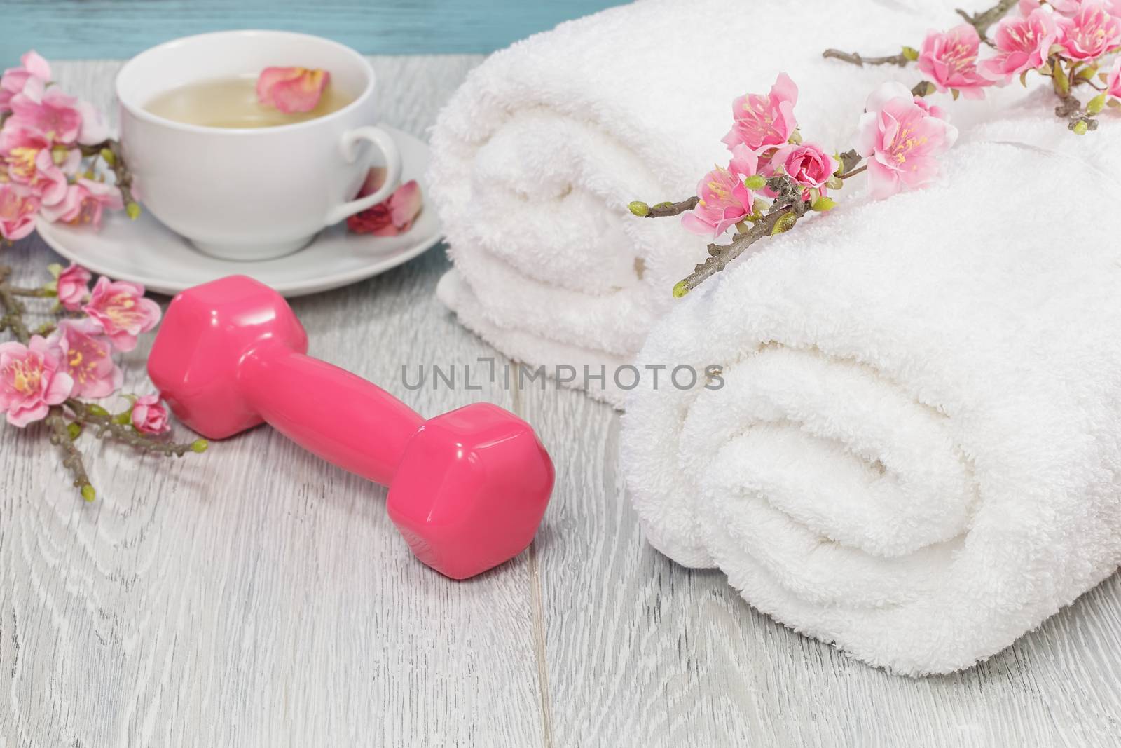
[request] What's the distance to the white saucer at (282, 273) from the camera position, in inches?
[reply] It's 27.8 in away.
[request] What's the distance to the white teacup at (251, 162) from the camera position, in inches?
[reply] It's 26.4 in away.
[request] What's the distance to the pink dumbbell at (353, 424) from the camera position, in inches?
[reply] It's 23.2 in away.
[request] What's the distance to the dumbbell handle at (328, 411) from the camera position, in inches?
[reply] It's 23.4 in away.
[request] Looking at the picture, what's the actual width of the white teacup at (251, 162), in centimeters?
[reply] It's about 10.7 cm across.
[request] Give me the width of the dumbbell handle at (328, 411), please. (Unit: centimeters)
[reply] It measures about 2.9 cm.
